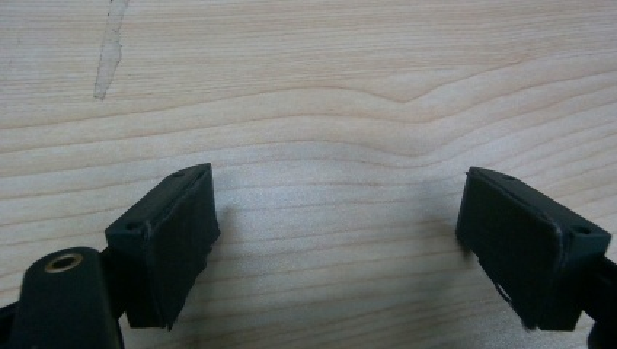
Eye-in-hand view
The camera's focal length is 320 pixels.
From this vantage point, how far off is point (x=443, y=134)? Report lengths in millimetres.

Roughly 122 millimetres.

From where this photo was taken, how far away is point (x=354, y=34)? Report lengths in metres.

The camera is 0.15 metres from point (x=354, y=34).

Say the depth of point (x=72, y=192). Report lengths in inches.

Around 4 inches.

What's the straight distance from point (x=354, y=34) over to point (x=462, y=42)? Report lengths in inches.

~2 inches

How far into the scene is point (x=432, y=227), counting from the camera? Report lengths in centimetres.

Roughly 11 centimetres from the viewpoint.

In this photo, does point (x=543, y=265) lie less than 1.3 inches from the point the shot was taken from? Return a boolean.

False

